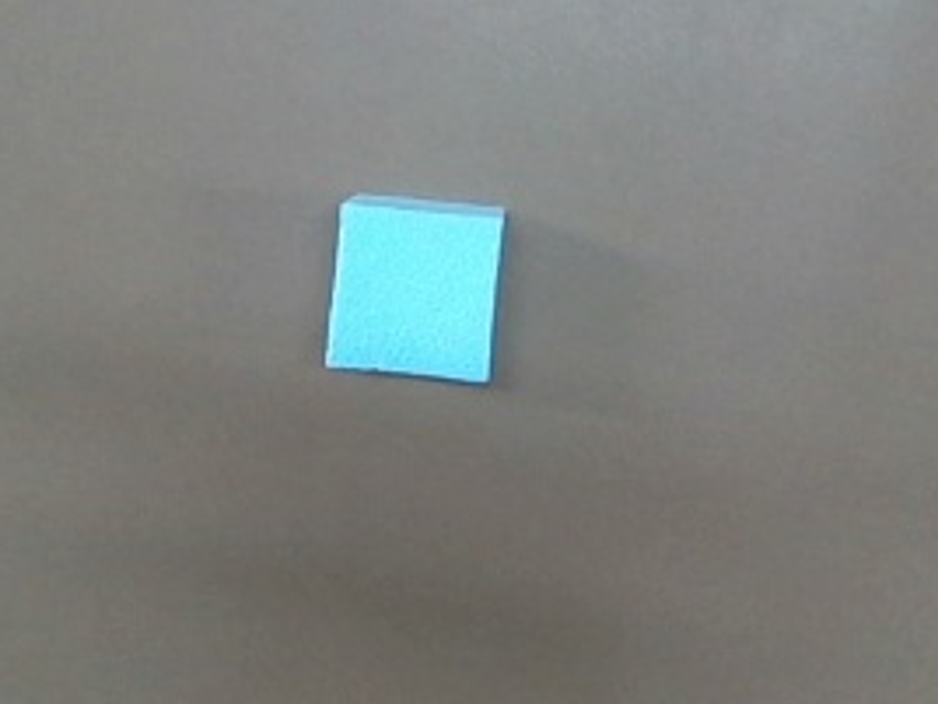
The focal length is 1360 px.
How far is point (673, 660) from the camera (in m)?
0.558
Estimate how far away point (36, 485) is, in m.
0.556
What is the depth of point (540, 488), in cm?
55.2
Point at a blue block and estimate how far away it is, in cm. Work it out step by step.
Pixel: (418, 292)
Endpoints: (406, 374), (423, 200)
Size in the image = √((423 - 406)² + (374 - 200)²) = 175 px
Physical size ≈ 6.4 cm
Depth = focal length · physical size / size in the image = 1360 · 6.4 / 175 = 49.7 cm
